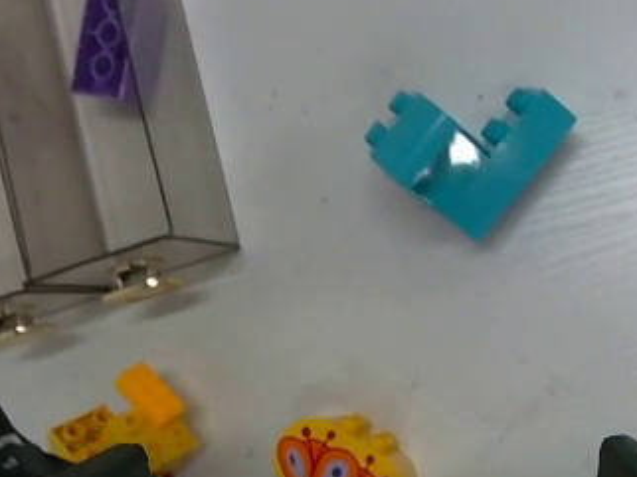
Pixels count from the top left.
in the photo, does the rounded yellow lego at [349, 472] have to go down or up to get to the purple lego at [125, 12]?
up
Would moving the gripper ahead by 40 centimeters leave its fingertips short of the purple lego at [125, 12]? Return a boolean.
False
which direction does the rounded yellow lego at [349, 472] need to be dragged to reach the purple lego at [125, 12], right or left?
left
